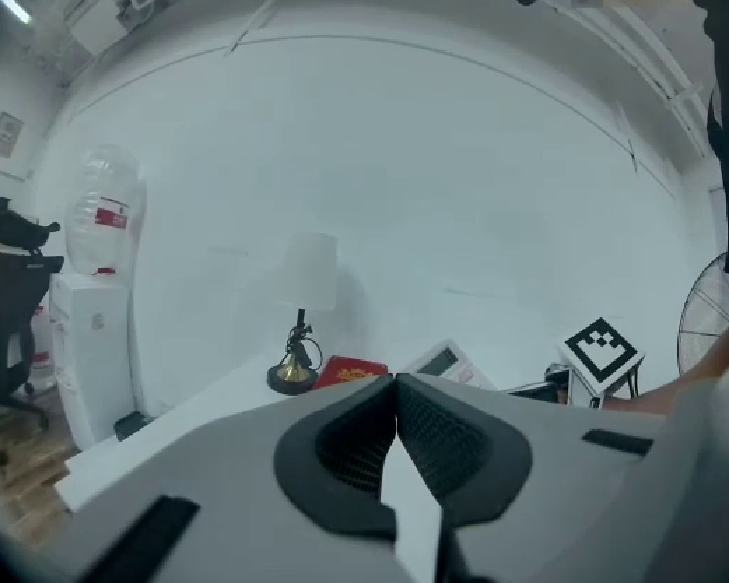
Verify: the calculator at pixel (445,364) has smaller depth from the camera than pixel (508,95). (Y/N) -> Y
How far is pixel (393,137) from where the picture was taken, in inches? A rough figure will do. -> Pixel (393,137) sits about 25 in away.
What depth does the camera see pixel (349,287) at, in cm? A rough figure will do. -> It's about 64 cm away.
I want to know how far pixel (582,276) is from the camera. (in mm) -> Around 611 mm.
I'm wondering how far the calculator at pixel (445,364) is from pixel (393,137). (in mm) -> 736 mm
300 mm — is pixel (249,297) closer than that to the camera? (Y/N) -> N
